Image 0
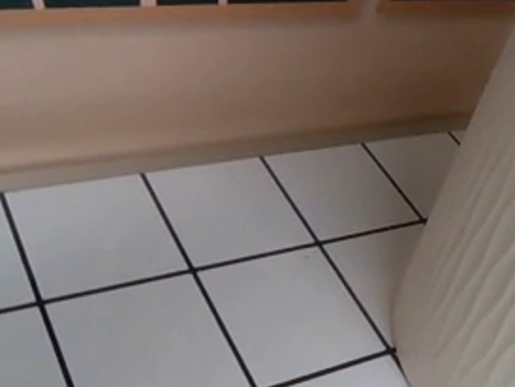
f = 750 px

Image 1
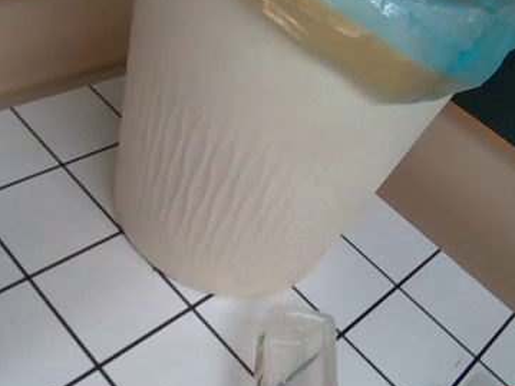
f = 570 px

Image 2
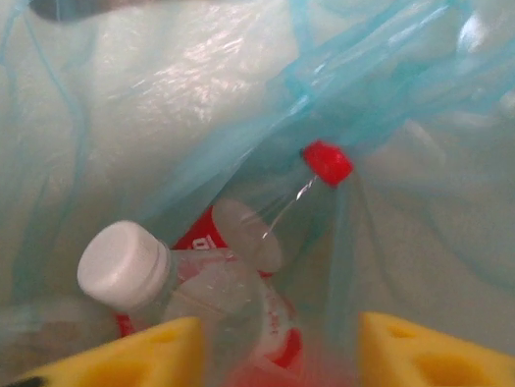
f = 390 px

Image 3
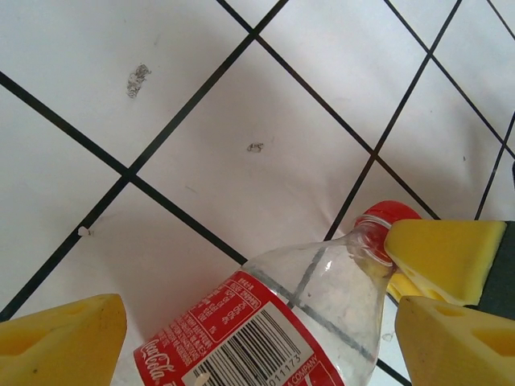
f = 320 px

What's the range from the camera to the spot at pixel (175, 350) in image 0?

0.446 m

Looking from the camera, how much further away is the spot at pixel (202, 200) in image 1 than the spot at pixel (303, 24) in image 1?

0.115 m

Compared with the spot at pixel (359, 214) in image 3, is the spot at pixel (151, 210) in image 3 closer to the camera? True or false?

True

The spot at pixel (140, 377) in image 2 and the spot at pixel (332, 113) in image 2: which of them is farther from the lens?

The spot at pixel (332, 113) in image 2

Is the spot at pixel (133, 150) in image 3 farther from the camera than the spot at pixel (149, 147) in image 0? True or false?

False

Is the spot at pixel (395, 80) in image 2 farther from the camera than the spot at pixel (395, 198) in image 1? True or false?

False

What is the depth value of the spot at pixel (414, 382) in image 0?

0.455 m

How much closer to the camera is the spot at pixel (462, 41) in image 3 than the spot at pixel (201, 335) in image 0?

0.212 m

